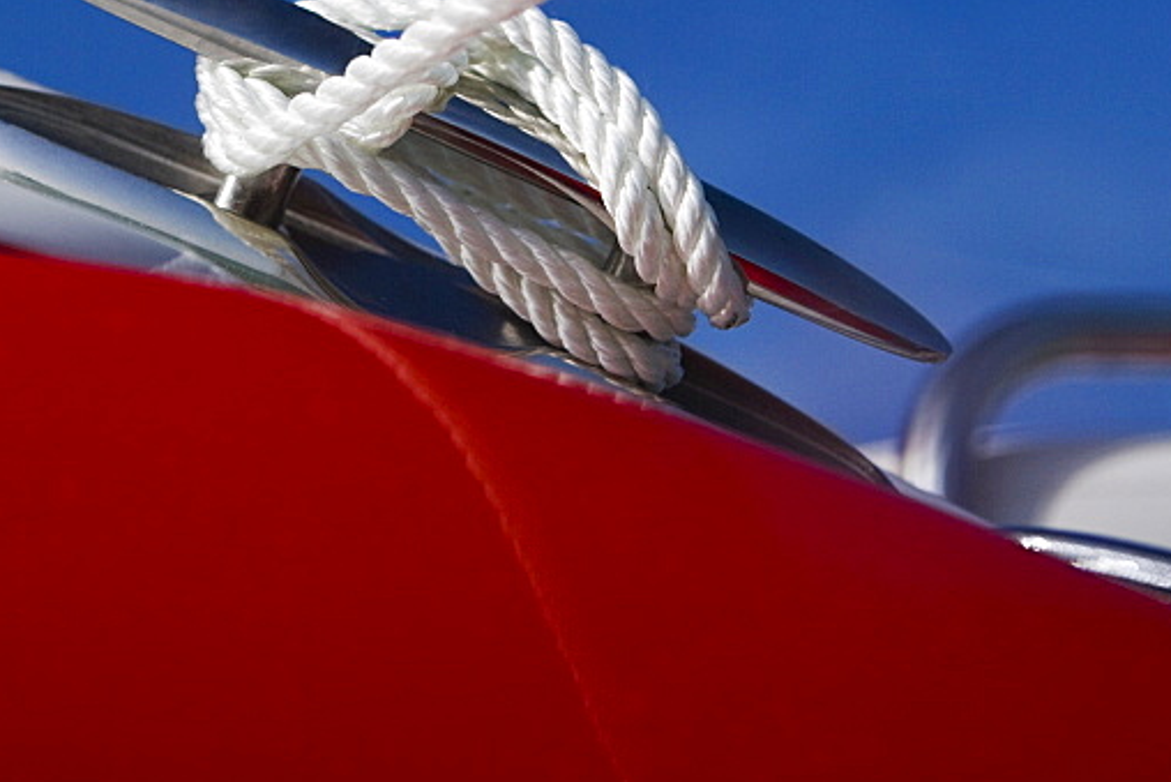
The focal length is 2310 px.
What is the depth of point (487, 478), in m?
0.355
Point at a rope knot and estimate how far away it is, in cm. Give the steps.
Pixel: (499, 211)
Endpoints: (204, 58), (748, 312)
Span in pixels = √((748 - 204)² + (312 - 58)²) = 600 px
Physical span ≈ 12.0 cm
Depth = focal length · physical span / span in pixels = 2310 · 12.0 / 600 = 46.2 cm
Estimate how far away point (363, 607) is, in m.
0.330
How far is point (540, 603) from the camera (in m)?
0.339
